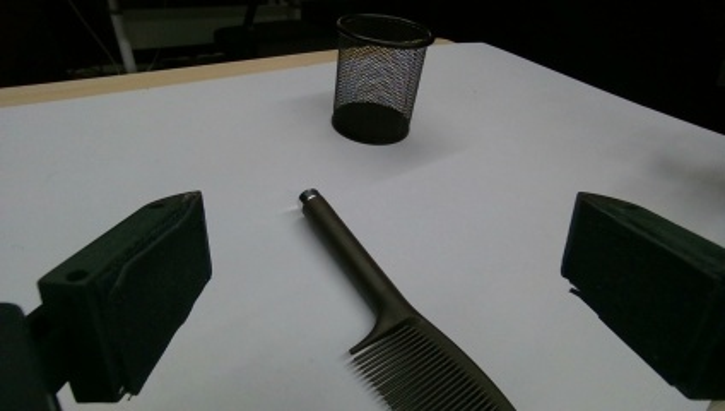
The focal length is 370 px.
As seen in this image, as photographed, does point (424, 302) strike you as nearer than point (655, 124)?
Yes

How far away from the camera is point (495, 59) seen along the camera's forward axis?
0.642 meters

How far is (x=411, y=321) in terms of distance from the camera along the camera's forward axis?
20.2cm

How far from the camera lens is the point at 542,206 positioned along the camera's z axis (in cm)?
32.0

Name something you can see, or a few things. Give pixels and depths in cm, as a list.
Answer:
- comb (385, 309): 20.6 cm

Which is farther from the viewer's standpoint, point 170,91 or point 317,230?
point 170,91

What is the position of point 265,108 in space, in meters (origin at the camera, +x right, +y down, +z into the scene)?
(-0.101, -0.102, 0.395)

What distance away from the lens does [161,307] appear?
7.2cm

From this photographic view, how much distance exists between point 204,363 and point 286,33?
1307mm

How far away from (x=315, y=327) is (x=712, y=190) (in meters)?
0.436

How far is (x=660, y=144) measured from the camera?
1.489 ft

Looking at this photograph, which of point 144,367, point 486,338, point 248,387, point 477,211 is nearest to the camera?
point 144,367

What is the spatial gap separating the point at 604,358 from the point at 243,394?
0.200m

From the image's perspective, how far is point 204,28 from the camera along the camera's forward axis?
61.25 inches

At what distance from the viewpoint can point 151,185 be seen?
27.4cm

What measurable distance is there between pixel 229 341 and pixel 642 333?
0.176m

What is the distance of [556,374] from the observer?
0.201 meters

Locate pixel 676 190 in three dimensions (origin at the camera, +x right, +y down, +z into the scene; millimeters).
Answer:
(320, -14, 372)
